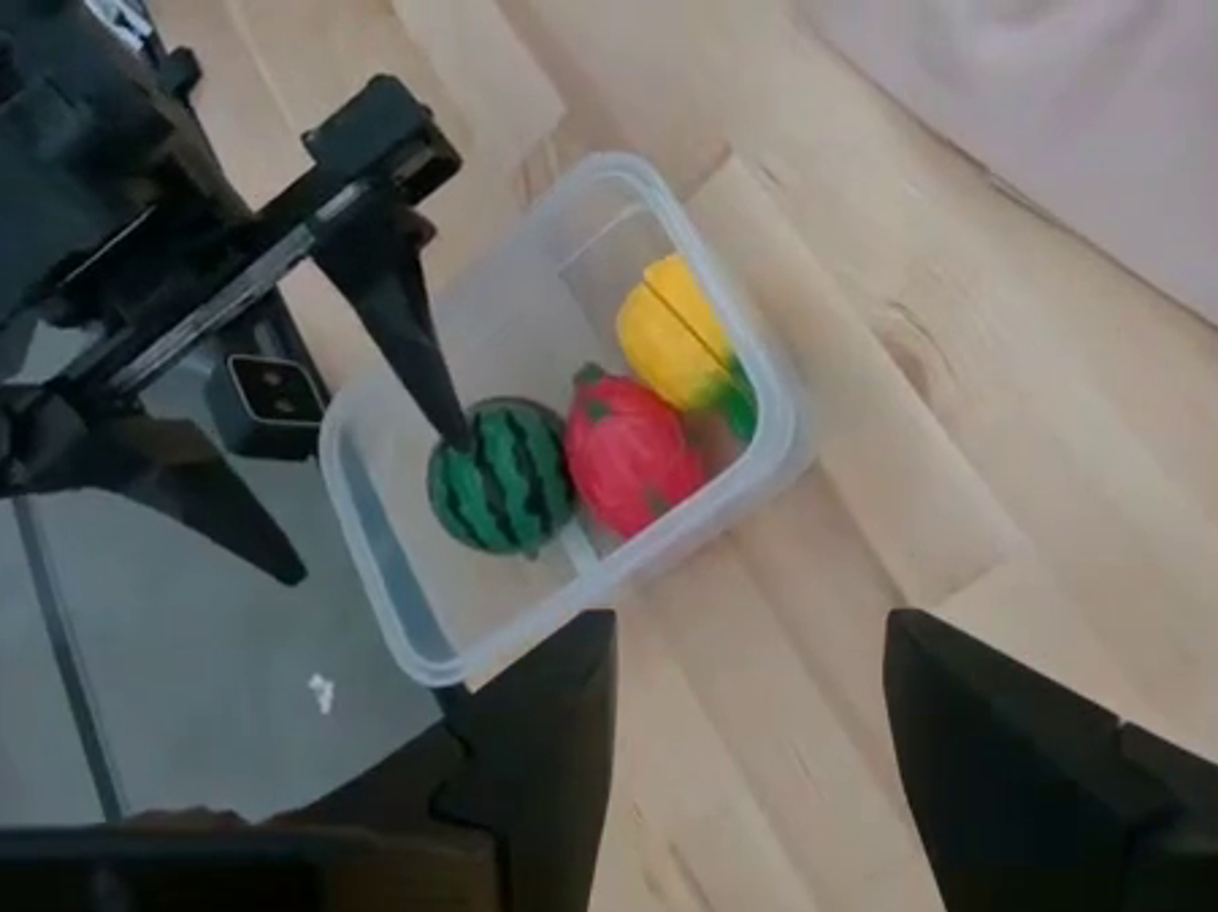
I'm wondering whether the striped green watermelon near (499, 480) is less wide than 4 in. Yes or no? yes
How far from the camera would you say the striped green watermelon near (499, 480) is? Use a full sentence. The camera is separated from the striped green watermelon near (499, 480) by 13.2 in.
